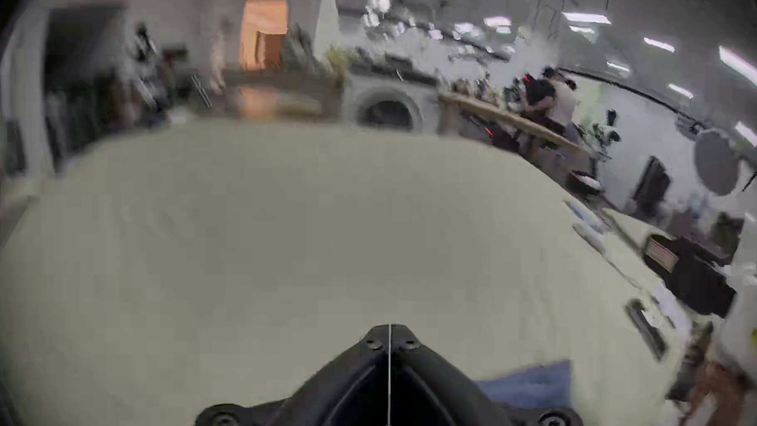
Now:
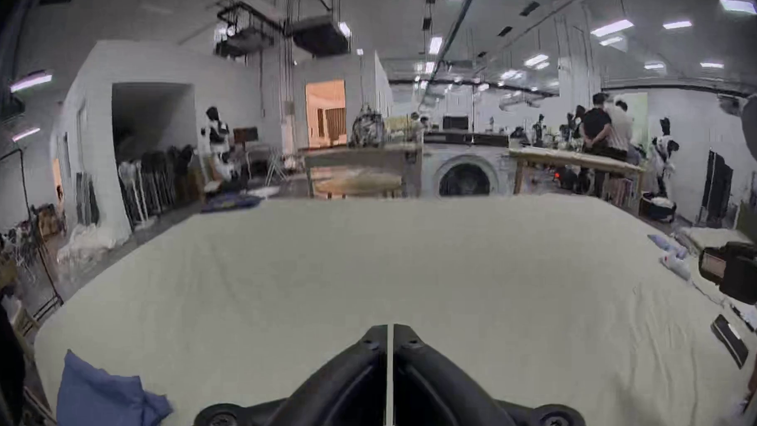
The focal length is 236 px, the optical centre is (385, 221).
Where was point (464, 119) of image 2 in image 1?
[407, 62]
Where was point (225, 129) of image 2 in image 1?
[152, 48]
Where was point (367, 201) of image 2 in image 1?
[273, 122]
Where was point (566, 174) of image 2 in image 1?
[499, 132]
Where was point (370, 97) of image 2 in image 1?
[314, 24]
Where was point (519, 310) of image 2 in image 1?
[394, 240]
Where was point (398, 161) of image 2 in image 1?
[322, 88]
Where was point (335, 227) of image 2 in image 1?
[229, 145]
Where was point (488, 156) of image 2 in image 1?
[414, 95]
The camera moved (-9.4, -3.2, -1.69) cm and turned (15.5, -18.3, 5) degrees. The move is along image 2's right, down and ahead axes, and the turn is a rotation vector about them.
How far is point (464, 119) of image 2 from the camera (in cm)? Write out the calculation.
In image 1: (407, 62)
Lens distortion: too large to triangulate
Depth ≈ 752.3 cm
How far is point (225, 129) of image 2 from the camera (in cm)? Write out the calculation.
In image 1: (152, 48)
Lens distortion: too large to triangulate
Depth ≈ 302.6 cm
